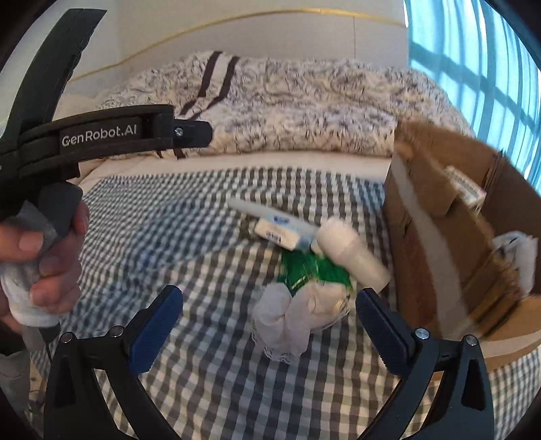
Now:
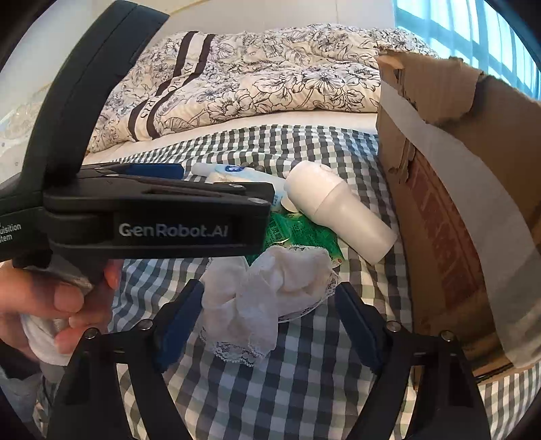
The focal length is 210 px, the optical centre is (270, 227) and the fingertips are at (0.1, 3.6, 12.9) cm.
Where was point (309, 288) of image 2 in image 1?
[330, 311]
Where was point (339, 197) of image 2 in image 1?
[355, 249]
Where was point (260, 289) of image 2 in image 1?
[301, 311]
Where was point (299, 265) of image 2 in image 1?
[325, 296]
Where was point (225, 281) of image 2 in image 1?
[275, 306]
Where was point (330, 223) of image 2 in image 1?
[346, 265]
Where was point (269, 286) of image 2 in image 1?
[307, 310]
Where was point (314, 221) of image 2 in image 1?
[334, 262]
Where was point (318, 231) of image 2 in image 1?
[336, 268]
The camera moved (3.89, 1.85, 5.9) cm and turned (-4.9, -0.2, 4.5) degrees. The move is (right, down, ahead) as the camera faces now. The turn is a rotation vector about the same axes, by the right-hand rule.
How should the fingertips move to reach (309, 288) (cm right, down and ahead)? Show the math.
Same point in image 1: (330, 311)
Lens distortion: too large to triangulate
Estimated depth ≈ 12.5 cm
Right of the camera ≈ 2.5 cm
Down from the camera ≈ 3.8 cm
From the fingertips = (right, down, depth) - fingertips = (2.5, 3.8, 12.5) - (0.1, 3.6, 12.9) = (2.4, 0.2, -0.4) cm
Between the fingers? maybe
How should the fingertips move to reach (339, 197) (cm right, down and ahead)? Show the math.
Same point in image 1: (355, 249)
Lens distortion: too large to triangulate
Estimated depth ≈ 14.3 cm
Right of the camera ≈ 5.0 cm
Down from the camera ≈ -2.1 cm
From the fingertips = (right, down, depth) - fingertips = (5.0, -2.1, 14.3) - (0.1, 3.6, 12.9) = (4.9, -5.7, 1.4) cm
Between the fingers? no
